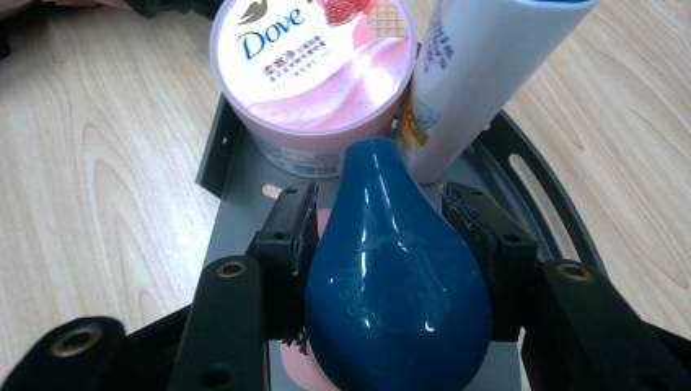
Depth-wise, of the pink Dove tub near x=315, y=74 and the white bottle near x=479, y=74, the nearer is the white bottle.
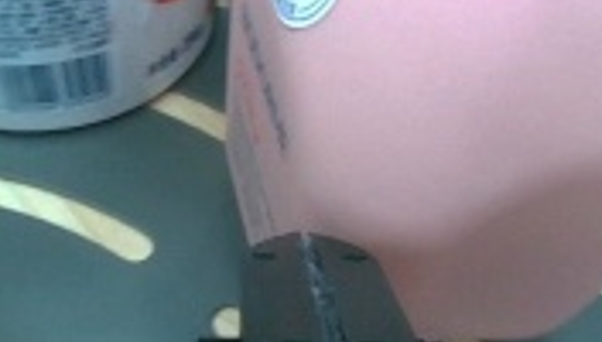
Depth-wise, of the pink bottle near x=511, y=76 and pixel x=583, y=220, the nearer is the pink bottle near x=511, y=76.
